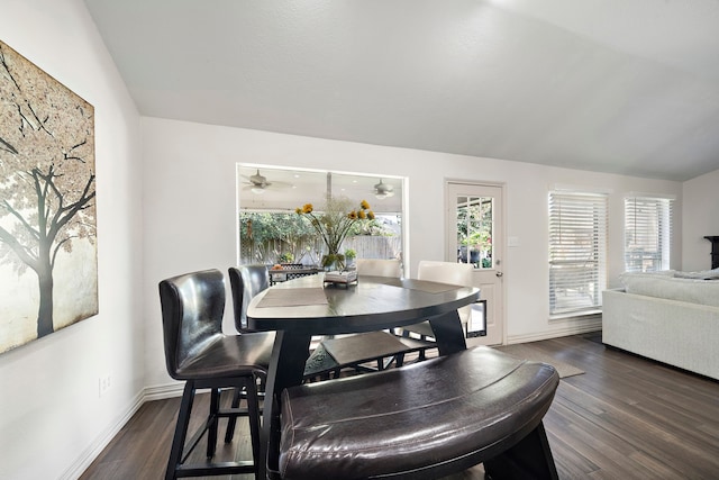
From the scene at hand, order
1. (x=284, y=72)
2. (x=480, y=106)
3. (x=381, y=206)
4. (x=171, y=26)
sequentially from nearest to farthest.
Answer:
(x=171, y=26) < (x=284, y=72) < (x=480, y=106) < (x=381, y=206)

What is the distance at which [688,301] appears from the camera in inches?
107

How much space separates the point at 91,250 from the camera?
1.68 metres

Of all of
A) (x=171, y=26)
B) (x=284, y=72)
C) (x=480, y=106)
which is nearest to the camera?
(x=171, y=26)

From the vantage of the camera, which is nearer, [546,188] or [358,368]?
[358,368]

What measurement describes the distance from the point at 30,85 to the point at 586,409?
3.82 metres

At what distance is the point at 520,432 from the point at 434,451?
1.06 ft

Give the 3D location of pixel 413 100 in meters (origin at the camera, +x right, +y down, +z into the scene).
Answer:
(0.48, -1.23, 2.53)

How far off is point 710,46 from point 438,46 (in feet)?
7.17

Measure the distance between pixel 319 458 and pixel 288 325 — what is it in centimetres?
36

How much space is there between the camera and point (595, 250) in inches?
164

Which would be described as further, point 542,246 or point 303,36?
point 542,246

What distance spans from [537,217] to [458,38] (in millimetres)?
2591

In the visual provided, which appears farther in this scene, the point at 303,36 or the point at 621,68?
the point at 621,68

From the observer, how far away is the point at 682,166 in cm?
421

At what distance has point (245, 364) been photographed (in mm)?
1194

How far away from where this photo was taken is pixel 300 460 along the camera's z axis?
0.64 metres

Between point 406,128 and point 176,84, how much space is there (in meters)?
1.95

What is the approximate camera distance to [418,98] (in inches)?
98.6

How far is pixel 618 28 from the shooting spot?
2.05 m

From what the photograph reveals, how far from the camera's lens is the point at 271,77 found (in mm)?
2162

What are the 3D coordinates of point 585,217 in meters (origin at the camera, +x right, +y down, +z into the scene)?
(3.22, -0.32, 4.07)

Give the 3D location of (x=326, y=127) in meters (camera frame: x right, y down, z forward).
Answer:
(-0.31, -1.06, 2.70)
